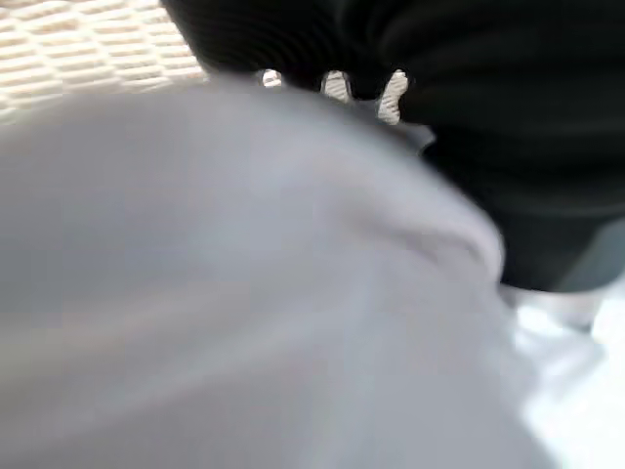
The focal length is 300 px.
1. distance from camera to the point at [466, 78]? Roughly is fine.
6 centimetres.
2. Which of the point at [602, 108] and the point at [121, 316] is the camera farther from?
The point at [121, 316].
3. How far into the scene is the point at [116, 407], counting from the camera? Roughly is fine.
9 centimetres.
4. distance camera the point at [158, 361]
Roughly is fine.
9 centimetres.
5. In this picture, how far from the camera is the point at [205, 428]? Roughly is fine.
8 centimetres.
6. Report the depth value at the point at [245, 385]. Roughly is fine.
8 centimetres.
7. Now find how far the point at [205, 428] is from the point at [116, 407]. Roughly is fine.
3 centimetres.
